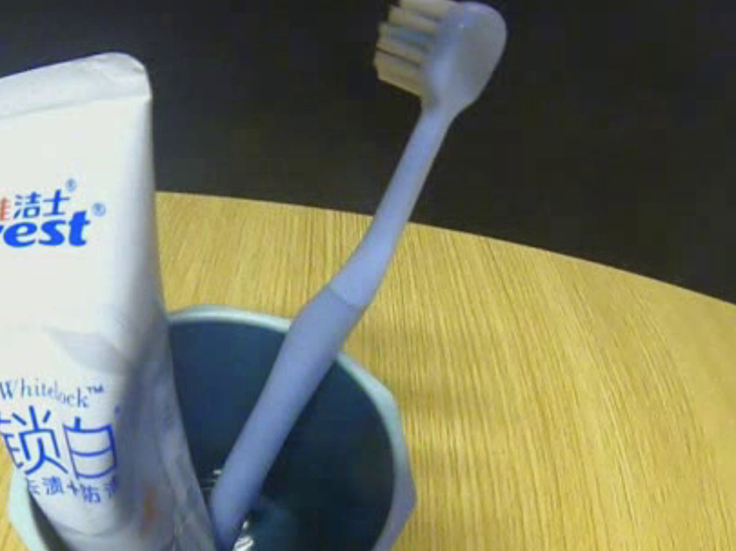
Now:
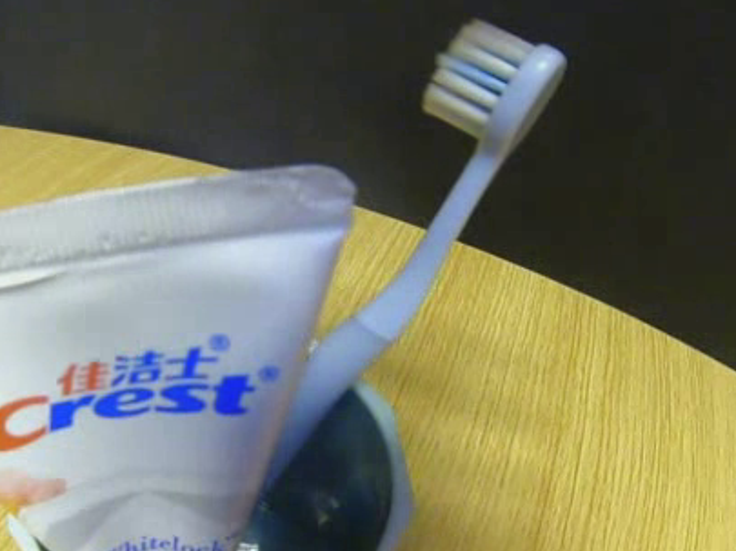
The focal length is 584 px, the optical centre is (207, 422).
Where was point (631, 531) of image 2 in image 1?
[525, 403]
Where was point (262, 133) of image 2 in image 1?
hidden
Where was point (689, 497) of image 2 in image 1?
[571, 360]
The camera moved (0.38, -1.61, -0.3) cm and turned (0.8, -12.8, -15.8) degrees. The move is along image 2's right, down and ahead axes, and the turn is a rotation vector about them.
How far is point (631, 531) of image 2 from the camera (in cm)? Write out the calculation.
Same point in image 1: (525, 403)
Lens distortion: too large to triangulate
Depth by eye ≈ 22.4 cm
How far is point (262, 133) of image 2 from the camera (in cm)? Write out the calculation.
Same point in image 1: hidden, so can't triangulate
Depth by eye ≈ 34.7 cm
